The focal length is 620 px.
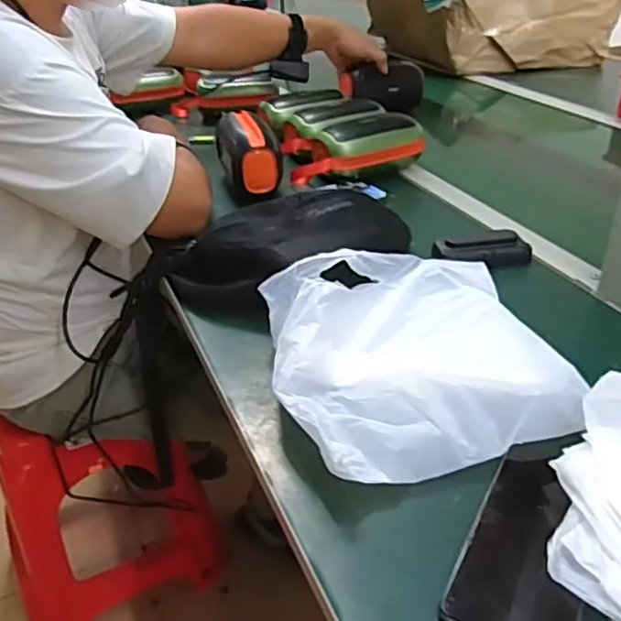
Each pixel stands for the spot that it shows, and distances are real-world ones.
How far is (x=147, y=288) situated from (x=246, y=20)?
22.00 inches

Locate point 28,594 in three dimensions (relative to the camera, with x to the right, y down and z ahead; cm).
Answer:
(-51.3, 51.8, 113.5)

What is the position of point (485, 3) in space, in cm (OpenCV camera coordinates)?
(42.1, -73.7, 149.5)

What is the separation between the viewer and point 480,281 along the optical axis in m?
0.629

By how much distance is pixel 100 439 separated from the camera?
3.045 feet

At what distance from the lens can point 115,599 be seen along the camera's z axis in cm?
119.9

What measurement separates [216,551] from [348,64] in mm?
1008

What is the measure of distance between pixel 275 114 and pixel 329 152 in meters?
0.199

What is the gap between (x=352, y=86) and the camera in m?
1.186

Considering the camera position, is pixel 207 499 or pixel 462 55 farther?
pixel 462 55

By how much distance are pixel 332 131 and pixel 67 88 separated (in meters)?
0.409

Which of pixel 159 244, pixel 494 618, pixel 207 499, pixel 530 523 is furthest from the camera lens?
pixel 207 499

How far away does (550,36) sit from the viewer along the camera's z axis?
151.2 cm

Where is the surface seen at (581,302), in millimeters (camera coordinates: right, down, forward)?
(288, -8, 662)

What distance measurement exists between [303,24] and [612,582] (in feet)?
3.353

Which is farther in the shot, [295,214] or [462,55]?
[462,55]

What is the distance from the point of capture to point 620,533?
0.374 meters

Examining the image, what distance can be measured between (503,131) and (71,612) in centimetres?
142.9

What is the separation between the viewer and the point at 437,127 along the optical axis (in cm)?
159.9

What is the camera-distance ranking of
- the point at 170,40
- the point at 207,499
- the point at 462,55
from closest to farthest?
the point at 170,40 < the point at 207,499 < the point at 462,55

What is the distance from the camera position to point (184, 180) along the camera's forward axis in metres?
0.770

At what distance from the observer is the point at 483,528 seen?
0.414 metres
